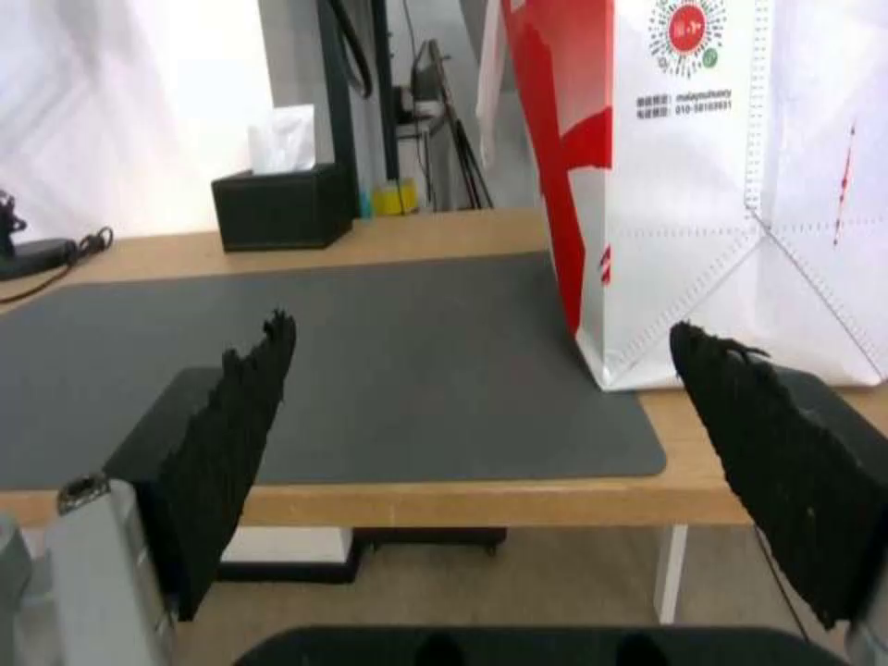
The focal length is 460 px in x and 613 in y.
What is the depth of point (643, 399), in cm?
35.7
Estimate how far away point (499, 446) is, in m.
0.332
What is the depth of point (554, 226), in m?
0.387
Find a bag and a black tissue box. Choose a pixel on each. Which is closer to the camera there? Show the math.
Bag: at (710, 132), depth ≈ 30.3 cm
Black tissue box: at (278, 211), depth ≈ 76.3 cm
Compare the depths: 30.3 < 76.3
Closer: bag
